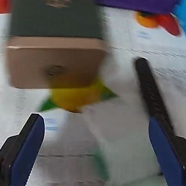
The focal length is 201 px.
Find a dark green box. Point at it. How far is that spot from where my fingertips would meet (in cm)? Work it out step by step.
Where the fingertips would meet: at (96, 118), depth ~ 13.1 cm
Dark green box: at (53, 16), depth ~ 15.2 cm
Ahead = object depth - fingertip depth = 15.2 - 13.1 = 2.1 cm
Right of the fingertips ~ -3.4 cm
Down from the fingertips ~ -7.4 cm
Total distance = sqrt(ahead**2 + right**2 + down**2) = sqrt(2.1**2 + (-3.4)**2 + (-7.4)**2) = 8.4 cm
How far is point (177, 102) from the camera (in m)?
0.217
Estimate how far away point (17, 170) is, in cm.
7.2
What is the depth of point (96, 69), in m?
0.171
